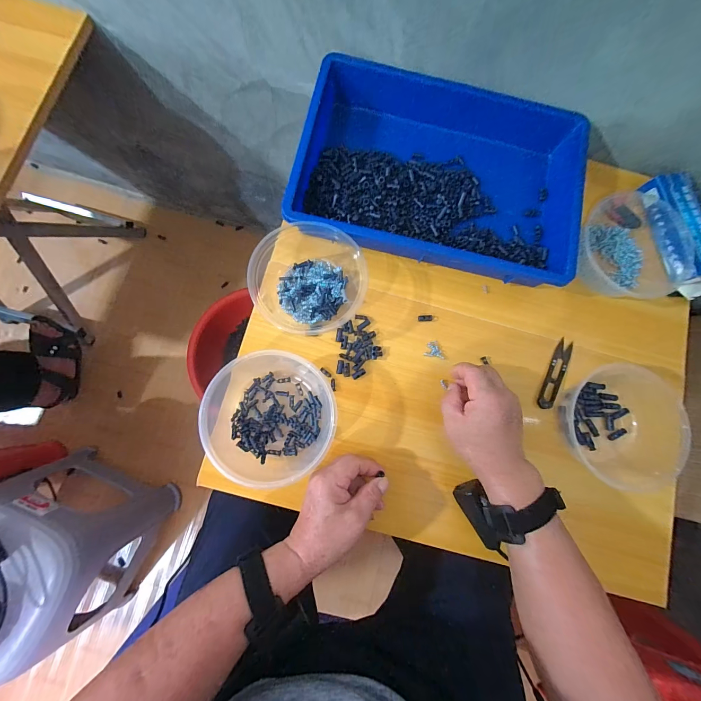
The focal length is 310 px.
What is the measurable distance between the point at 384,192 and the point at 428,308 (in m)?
0.169

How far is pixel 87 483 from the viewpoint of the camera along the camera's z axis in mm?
831

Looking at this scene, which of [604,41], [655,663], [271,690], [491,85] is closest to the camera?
[271,690]

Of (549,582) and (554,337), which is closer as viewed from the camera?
(549,582)

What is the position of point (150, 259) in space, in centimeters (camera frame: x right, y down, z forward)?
(-60.9, -27.7, 95.4)

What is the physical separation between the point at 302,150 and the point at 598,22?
34.8cm

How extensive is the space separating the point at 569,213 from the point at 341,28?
1.222 ft

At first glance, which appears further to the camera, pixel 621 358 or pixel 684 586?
pixel 684 586

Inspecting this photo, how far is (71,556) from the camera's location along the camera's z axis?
0.572m

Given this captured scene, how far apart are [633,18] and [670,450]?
486mm

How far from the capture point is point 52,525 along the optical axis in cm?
57.6

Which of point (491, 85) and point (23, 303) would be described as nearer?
point (491, 85)

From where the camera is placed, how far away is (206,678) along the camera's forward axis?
0.247m

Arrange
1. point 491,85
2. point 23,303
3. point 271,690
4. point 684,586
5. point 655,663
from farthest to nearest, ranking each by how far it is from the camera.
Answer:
1. point 23,303
2. point 684,586
3. point 655,663
4. point 491,85
5. point 271,690

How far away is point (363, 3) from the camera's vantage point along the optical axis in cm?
37.0

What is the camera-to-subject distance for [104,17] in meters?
0.470

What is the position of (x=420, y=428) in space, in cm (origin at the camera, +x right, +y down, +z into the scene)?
(8.9, 10.0, 39.8)

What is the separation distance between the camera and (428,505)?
38.8 cm

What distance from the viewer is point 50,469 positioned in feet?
2.610

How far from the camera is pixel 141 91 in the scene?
597mm

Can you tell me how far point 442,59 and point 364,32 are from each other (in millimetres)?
105

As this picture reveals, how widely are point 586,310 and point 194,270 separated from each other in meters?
0.983

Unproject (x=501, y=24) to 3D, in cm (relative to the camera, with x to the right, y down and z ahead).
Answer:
(17.2, -37.1, 35.6)
